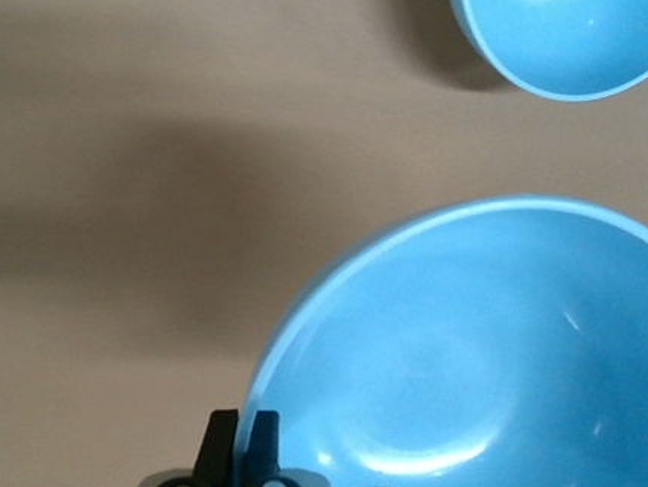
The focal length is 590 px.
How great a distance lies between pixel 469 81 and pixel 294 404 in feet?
0.72

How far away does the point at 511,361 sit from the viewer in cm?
19.6

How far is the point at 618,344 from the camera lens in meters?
0.18

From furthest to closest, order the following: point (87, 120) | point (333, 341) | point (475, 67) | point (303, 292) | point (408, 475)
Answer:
point (475, 67)
point (87, 120)
point (408, 475)
point (333, 341)
point (303, 292)

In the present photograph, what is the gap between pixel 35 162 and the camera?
0.28m

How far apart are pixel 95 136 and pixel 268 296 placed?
13.3cm

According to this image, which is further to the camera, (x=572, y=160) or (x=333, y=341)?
(x=572, y=160)

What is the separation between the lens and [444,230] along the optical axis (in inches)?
6.66

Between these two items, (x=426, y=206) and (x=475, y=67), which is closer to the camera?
(x=475, y=67)

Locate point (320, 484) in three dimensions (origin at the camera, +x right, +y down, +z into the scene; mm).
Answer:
(-1, 53, 132)

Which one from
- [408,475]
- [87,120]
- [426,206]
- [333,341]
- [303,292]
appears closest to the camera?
[303,292]

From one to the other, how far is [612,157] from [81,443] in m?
0.37

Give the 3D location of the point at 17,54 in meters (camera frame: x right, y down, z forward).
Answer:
(-0.142, -0.088, 0.260)

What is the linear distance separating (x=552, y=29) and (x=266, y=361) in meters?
0.25

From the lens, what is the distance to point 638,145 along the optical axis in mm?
371

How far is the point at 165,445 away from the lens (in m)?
0.37

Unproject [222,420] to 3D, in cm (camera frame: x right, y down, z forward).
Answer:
(-2.6, 4.6, 15.3)

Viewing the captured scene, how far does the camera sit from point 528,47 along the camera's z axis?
11.82 inches

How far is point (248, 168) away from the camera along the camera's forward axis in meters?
0.31

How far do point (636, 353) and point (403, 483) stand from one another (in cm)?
8.3

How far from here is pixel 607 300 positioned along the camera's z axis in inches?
6.88

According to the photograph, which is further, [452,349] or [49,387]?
[49,387]
